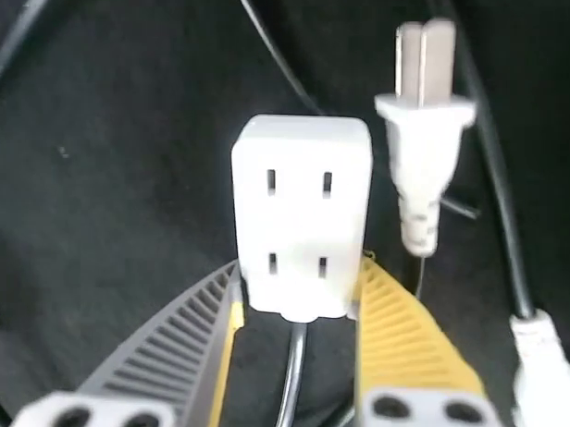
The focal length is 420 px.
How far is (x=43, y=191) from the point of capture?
0.411ft

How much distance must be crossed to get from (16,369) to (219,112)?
123 mm

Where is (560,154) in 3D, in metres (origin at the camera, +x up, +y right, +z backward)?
(0.015, 0.068, -0.106)

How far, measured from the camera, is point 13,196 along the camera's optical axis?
0.417 ft

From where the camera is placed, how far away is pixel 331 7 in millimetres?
99

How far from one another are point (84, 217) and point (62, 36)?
51 mm

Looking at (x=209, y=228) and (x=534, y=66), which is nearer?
(x=534, y=66)

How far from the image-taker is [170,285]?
0.432 ft

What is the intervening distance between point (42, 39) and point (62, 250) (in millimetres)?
62

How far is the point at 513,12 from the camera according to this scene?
9.6 cm

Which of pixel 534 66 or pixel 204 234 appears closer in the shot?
pixel 534 66

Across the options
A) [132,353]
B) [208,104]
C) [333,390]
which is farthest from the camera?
[333,390]

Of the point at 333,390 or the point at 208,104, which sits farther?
the point at 333,390

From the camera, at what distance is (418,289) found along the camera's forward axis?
4.80 inches

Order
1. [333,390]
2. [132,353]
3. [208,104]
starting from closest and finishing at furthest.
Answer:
[132,353], [208,104], [333,390]

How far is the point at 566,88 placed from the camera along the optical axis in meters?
0.10

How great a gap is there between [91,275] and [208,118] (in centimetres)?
6.5

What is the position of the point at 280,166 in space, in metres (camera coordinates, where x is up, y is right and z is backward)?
(0.011, -0.001, -0.095)

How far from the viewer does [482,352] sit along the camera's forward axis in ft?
0.42

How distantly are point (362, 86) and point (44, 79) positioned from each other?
8.5 cm

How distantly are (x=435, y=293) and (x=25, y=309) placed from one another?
0.13m

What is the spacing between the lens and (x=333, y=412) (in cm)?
14.2

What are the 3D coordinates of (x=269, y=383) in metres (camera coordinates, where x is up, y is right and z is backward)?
(-0.056, -0.005, -0.141)
